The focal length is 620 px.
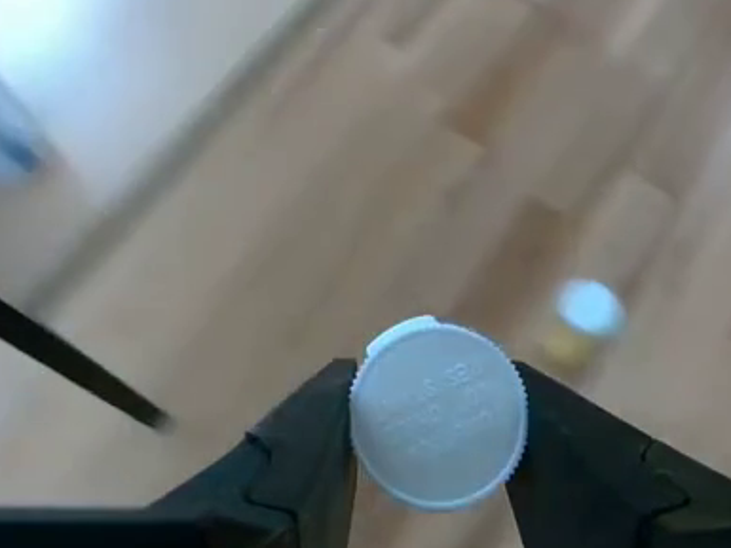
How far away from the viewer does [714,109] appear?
1.366 ft

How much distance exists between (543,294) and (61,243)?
0.855 ft

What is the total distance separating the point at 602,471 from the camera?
6.7 centimetres

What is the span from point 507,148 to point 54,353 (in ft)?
0.99

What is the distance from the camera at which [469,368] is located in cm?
8.9

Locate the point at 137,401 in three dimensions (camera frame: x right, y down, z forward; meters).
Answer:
(-0.125, 0.070, 0.340)

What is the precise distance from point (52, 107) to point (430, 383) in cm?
23.5

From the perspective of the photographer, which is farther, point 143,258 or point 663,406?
point 143,258

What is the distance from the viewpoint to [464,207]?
396mm

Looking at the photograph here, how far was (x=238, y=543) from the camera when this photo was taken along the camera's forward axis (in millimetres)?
37

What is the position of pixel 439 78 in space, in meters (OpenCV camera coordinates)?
(0.053, -0.141, 0.443)

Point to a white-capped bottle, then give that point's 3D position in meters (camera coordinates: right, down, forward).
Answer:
[437, 414], at (0.010, 0.020, 0.088)

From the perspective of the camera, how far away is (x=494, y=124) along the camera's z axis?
0.42 meters

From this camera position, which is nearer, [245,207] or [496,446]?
[496,446]

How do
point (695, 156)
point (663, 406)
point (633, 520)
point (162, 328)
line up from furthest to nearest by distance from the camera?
1. point (695, 156)
2. point (162, 328)
3. point (663, 406)
4. point (633, 520)

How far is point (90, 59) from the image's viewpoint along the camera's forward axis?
27.6 cm

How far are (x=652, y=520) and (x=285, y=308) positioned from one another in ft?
1.07

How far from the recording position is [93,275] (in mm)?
393
